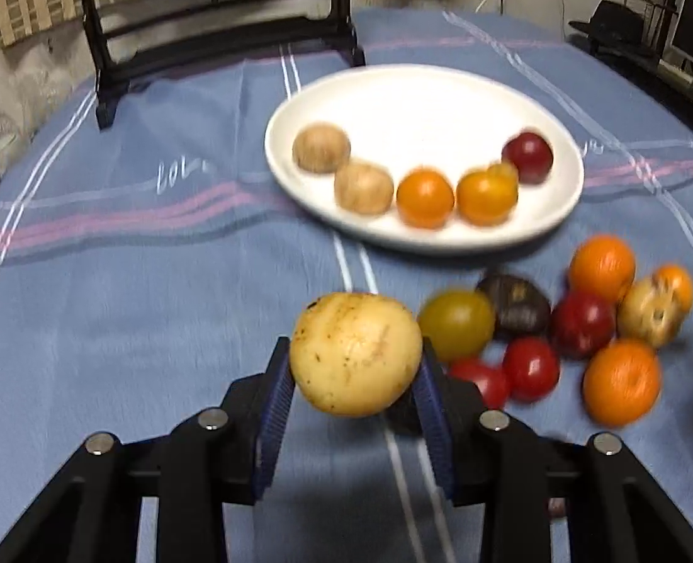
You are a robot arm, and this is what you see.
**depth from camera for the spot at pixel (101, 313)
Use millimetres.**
216 mm

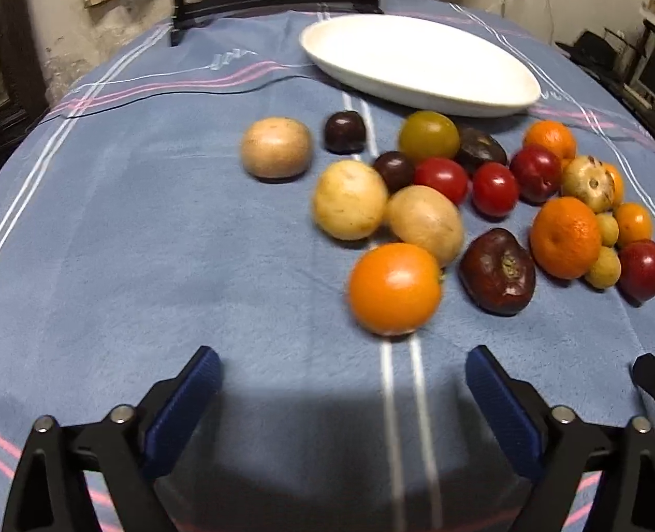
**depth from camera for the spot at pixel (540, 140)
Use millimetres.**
180 mm

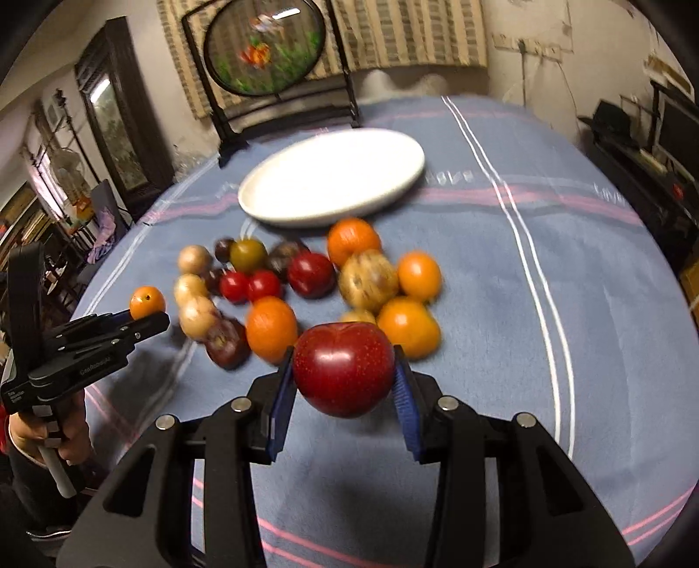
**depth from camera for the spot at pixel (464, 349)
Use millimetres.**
168 mm

